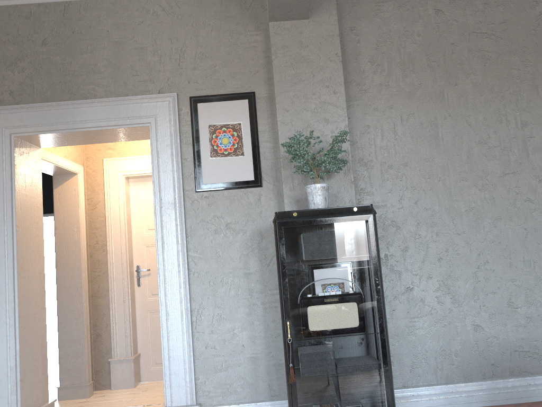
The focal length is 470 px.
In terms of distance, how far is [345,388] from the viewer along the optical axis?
2.50 m

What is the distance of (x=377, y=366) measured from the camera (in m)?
2.51

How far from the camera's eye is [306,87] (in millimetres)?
3100

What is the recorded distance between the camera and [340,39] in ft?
10.3

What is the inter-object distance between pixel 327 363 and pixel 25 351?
82.5 inches

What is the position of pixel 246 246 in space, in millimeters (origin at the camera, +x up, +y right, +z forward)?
(-293, -301, 3181)

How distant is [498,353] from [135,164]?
3881 mm

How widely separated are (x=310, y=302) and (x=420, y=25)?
7.09 ft

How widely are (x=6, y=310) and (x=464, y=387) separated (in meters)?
3.05

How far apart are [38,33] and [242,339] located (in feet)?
8.43

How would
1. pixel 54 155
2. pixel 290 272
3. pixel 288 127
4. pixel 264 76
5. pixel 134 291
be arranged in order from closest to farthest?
pixel 290 272, pixel 288 127, pixel 264 76, pixel 54 155, pixel 134 291

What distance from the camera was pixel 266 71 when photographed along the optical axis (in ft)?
10.9

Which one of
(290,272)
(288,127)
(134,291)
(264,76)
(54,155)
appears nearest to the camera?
(290,272)

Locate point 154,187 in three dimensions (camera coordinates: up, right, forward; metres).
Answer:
(0.11, -0.94, 3.22)

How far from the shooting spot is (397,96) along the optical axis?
331cm

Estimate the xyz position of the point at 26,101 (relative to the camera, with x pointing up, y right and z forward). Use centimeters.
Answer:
(71, -184, 326)

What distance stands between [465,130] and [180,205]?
6.73ft

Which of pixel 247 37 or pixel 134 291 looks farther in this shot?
pixel 134 291

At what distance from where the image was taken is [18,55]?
3.29 metres

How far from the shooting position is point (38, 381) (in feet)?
10.8

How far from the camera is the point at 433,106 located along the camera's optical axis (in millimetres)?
3306

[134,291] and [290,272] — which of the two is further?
[134,291]

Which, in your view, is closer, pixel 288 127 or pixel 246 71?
pixel 288 127
